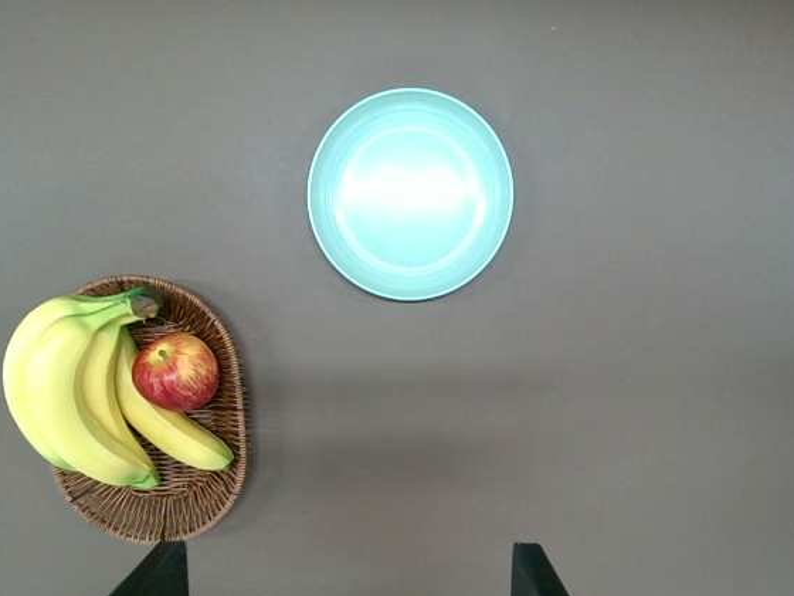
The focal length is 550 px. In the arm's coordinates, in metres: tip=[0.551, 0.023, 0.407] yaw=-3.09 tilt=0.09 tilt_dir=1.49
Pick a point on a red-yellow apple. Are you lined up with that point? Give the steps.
Red-yellow apple: pixel (175, 369)
Where the gripper would land: (380, 335)
Gap right in the picture ≈ -0.187 m
Gap up in the picture ≈ -0.016 m
Picture right, in the arm's axes = (cos(yaw), sin(yaw)) = (cos(-3.09), sin(-3.09)) = (-0.999, -0.052)
Picture up, in the arm's axes = (-sin(yaw), cos(yaw)) = (0.052, -0.999)
Move = gap right * picture right + gap up * picture up = -0.187 * (-0.999, -0.052) + (-0.016) * (0.052, -0.999) = (0.186, 0.026) m
Goal = tip + move = (0.551, 0.023) + (0.186, 0.026) = (0.737, 0.049) m
Length of the move = sqrt(0.186^2 + 0.026^2) = 0.188 m
Lined up (within 0.02 m)? 0.188 >= 0.02, so no
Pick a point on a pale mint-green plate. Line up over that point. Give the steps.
Pale mint-green plate: pixel (411, 183)
Where the gripper would land: (380, 335)
Gap right in the picture ≈ 0.034 m
Gap up in the picture ≈ 0.150 m
Picture right, in the arm's axes = (cos(yaw), sin(yaw)) = (cos(-3.09), sin(-3.09)) = (-0.999, -0.052)
Picture up, in the arm's axes = (-sin(yaw), cos(yaw)) = (0.052, -0.999)
Move = gap right * picture right + gap up * picture up = 0.034 * (-0.999, -0.052) + 0.150 * (0.052, -0.999) = (-0.026, -0.152) m
Goal = tip + move = (0.551, 0.023) + (-0.026, -0.152) = (0.525, -0.129) m
Length of the move = sqrt((-0.026)^2 + (-0.152)^2) = 0.154 m
Lined up already (within 0.02 m)? 0.154 >= 0.02, so no
